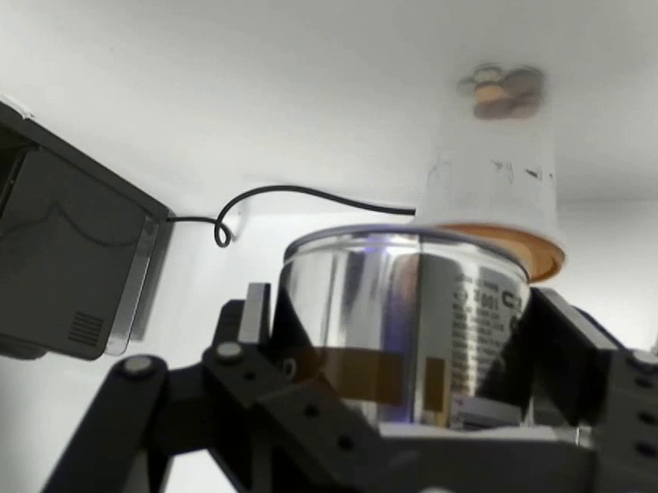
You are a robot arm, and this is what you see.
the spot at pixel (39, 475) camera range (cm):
74
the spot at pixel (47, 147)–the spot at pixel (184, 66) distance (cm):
26
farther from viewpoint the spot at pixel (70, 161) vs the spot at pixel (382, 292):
spot at pixel (70, 161)
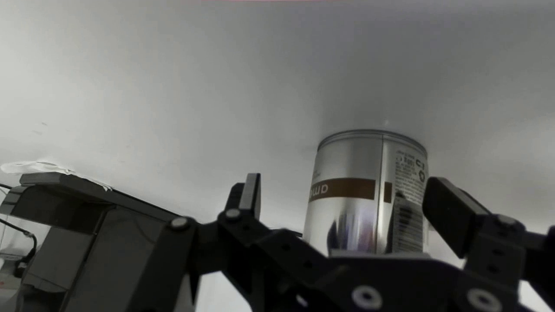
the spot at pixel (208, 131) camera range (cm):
23
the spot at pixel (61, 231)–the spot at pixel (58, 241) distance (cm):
2
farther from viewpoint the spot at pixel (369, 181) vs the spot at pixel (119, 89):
spot at pixel (119, 89)
